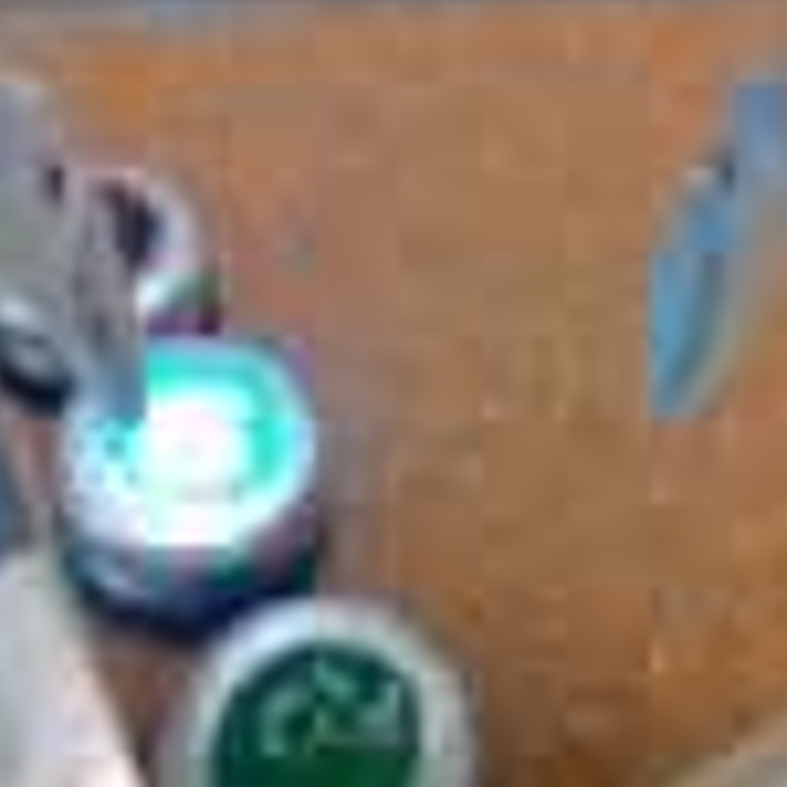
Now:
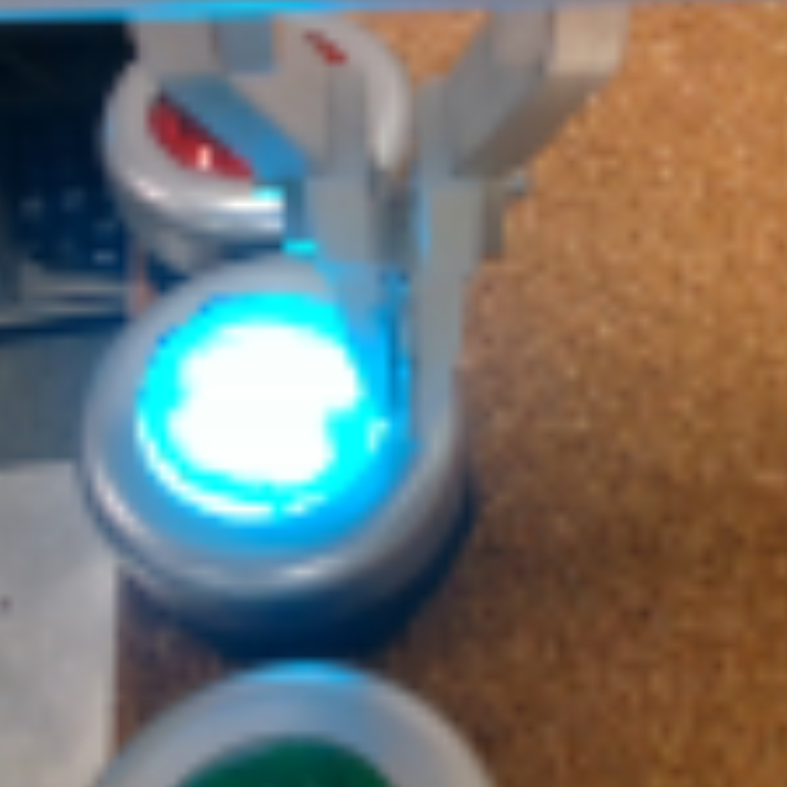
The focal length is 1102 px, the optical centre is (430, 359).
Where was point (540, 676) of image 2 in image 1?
[410, 584]
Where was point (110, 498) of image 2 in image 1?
[97, 541]
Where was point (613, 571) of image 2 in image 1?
[433, 505]
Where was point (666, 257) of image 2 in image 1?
[394, 295]
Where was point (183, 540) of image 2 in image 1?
[163, 551]
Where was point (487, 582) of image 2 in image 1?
[354, 538]
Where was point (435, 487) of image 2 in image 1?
[320, 470]
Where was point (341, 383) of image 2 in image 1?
[241, 416]
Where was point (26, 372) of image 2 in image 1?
out of view
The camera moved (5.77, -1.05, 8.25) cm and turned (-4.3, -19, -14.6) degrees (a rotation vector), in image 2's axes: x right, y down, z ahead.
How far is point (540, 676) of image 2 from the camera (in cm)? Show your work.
Match in image 1: (410, 584)
Lens distortion: small
With the camera's turn undone = (410, 584) rotated by (4.3, 19, 14.6) degrees = (732, 542)
Shift in x = 732 - 540 = 192 px
Pixels from centre = 732 - 430 = 302 px
Depth = (focal length × move right - pixels from centre × move ahead) / shift = (1102 × 5.77 - 302 × 8.25) / 192 = (6358.54 - 2491.5) / 192 = 3867.04 / 192 = 20.1 cm
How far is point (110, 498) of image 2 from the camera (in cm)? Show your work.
Match in image 1: (97, 541)
Lens distortion: small
With the camera's turn undone = (97, 541) rotated by (4.3, 19, 14.6) degrees = (447, 411)
Shift in x = 447 - 110 = 337 px
Pixels from centre = 447 - 430 = 17 px
Depth = (focal length × move right - pixels from centre × move ahead) / shift = (1102 × 5.77 - 17 × 8.25) / 337 = (6358.54 - 140.25) / 337 = 6218.29 / 337 = 18.5 cm
